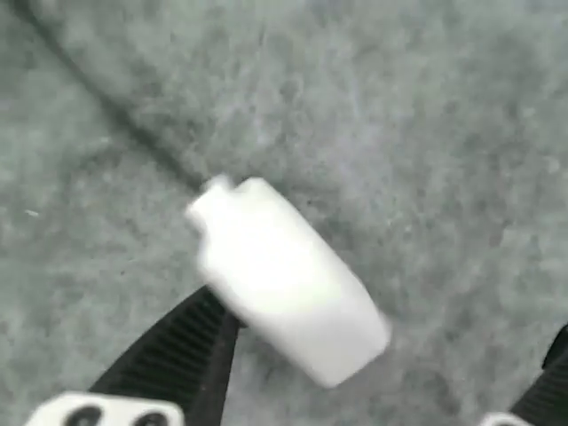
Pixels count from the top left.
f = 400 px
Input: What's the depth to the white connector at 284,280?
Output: It's roughly 4 in from the lens.
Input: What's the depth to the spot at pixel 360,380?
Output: It's roughly 5 in from the lens.
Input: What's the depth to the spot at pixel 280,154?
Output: It's roughly 4 in from the lens.
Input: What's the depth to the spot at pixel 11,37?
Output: It's roughly 4 in from the lens.
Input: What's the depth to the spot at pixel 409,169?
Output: It's roughly 5 in from the lens.
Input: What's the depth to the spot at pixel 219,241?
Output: It's roughly 4 in from the lens.
